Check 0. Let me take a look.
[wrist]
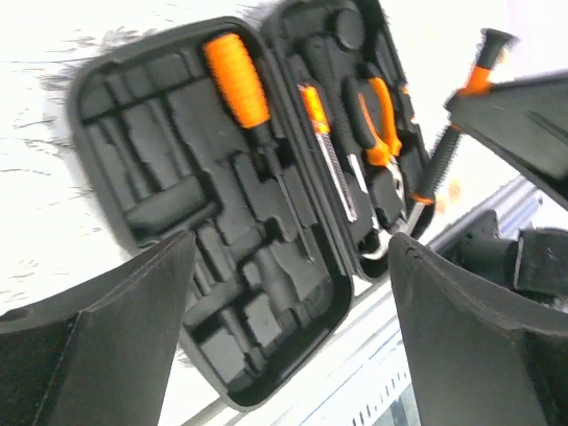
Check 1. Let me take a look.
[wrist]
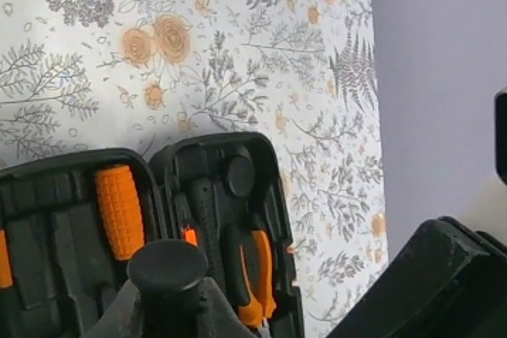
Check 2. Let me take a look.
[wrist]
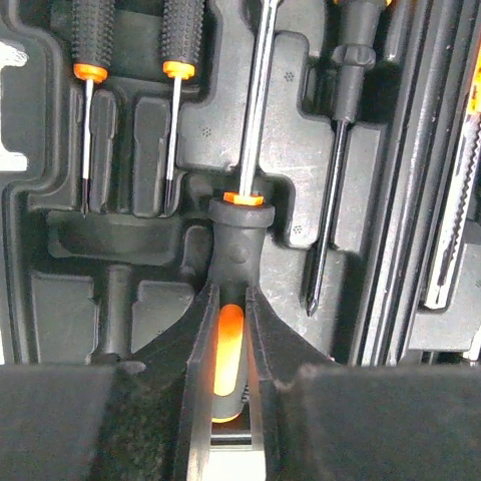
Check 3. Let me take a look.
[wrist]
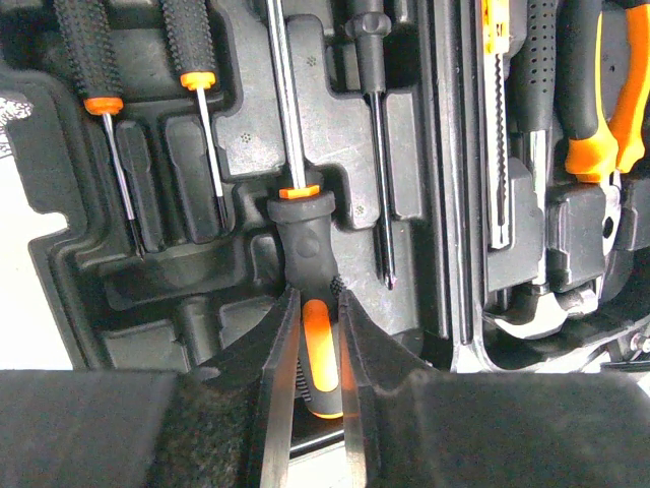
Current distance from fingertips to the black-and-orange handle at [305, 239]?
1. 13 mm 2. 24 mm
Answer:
2
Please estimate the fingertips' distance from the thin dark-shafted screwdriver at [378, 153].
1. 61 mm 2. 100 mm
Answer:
1
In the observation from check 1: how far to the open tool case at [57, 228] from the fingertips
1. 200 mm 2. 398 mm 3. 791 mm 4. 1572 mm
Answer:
1
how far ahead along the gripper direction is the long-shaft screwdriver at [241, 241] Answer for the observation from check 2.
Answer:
10 mm
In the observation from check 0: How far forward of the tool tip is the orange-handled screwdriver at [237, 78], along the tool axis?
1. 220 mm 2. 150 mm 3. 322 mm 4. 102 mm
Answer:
2
